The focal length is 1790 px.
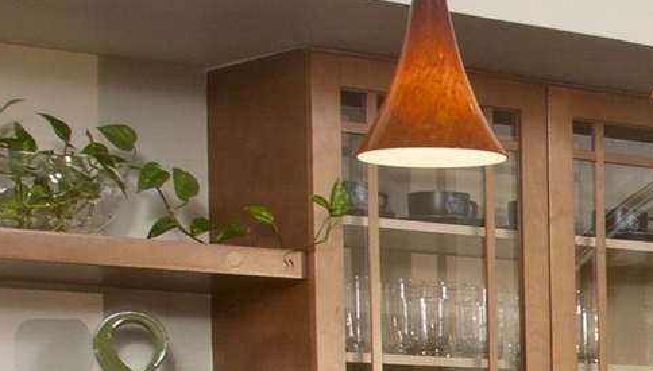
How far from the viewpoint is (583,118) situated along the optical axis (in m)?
3.48

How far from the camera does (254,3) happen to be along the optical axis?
9.33 ft

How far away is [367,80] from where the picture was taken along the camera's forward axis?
3163 mm

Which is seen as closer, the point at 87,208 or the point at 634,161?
the point at 87,208

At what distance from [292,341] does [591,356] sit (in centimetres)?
67

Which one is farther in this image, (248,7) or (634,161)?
(634,161)

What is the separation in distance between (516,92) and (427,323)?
48cm

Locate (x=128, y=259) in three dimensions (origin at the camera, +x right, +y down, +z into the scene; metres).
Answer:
(-0.31, 0.12, 2.84)

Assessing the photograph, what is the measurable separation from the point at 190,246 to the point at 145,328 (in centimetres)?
33

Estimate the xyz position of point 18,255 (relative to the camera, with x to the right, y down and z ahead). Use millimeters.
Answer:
(-471, 107, 2722)

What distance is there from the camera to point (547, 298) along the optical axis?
133 inches

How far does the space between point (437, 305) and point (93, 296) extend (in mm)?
616

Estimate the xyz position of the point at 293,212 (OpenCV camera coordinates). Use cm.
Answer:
(-6, 5, 308)

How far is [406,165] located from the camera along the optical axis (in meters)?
2.23

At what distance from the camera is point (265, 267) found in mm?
2989

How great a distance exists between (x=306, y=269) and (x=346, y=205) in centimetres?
13

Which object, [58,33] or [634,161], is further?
[634,161]

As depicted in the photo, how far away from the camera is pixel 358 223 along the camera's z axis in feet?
10.2

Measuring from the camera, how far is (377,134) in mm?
2105

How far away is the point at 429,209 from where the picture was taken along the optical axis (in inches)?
127

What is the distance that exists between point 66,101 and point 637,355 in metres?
1.23
